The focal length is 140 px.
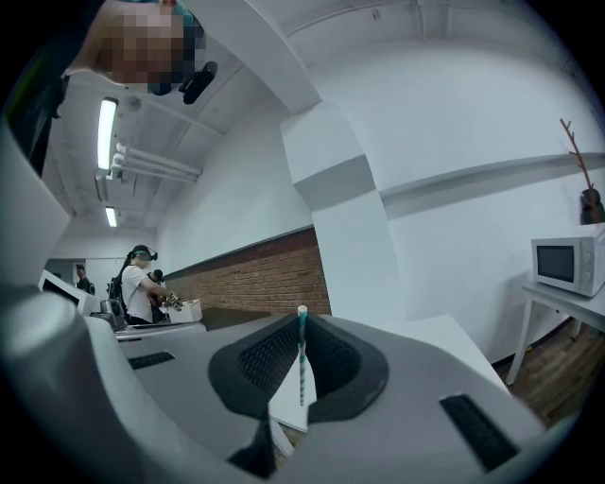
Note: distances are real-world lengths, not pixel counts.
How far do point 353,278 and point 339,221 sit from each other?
0.321 m

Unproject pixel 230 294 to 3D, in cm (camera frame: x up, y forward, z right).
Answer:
(-63.1, 152.9, -88.2)

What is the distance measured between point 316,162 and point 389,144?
0.467 meters

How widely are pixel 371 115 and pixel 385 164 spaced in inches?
15.98

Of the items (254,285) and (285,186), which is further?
(254,285)

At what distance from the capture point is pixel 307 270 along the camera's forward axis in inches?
42.46

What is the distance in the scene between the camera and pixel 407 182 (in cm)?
63.3

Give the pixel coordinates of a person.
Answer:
(143, 285)

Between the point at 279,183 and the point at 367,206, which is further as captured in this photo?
the point at 279,183

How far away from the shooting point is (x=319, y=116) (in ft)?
2.261

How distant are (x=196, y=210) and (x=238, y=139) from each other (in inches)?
46.63

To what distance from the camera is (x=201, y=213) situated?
66.64 inches

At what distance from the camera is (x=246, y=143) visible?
1.315 m

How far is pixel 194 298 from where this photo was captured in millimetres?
2075

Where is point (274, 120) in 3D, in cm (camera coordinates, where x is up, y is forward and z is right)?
(119.4, 114.2, -29.3)

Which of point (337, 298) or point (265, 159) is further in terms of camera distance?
point (265, 159)

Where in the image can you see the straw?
(302, 358)

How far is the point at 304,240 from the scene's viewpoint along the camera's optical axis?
109.3 centimetres

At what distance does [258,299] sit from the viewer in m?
1.309
